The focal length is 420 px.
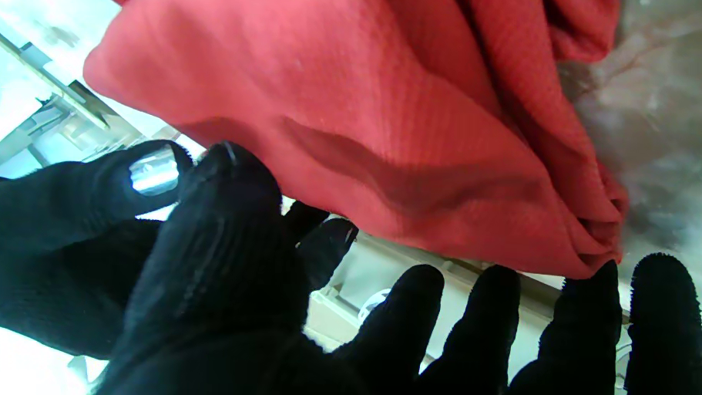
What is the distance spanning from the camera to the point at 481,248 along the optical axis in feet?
0.369

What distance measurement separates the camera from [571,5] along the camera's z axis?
0.237ft

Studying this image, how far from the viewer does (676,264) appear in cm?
10.2

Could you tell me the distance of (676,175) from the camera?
0.322ft

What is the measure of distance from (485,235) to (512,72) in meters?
0.045

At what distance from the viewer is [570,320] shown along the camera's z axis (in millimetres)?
107

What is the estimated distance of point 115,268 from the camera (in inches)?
7.06

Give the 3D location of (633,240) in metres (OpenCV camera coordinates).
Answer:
(0.095, 0.015, 0.131)

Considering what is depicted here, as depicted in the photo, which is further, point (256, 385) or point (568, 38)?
point (568, 38)

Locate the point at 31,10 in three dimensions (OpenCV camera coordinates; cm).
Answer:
(-29.9, -17.7, 43.1)

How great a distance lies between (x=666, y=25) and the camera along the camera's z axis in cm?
7.2

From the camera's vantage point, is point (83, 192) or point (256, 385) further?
point (83, 192)

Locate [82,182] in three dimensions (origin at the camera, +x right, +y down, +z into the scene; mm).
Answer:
(-79, -5, 139)

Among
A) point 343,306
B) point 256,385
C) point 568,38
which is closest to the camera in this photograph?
point 256,385

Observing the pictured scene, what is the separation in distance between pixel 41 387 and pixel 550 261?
3.167ft

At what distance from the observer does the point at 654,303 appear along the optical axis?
96 mm

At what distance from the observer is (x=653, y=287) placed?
0.099 meters

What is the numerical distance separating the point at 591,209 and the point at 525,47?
5.1 cm

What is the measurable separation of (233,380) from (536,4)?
7.6 cm

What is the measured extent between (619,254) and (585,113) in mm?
46

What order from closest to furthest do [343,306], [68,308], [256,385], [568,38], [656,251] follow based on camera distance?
[256,385] → [568,38] → [656,251] → [68,308] → [343,306]

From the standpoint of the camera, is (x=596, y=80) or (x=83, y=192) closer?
(x=596, y=80)
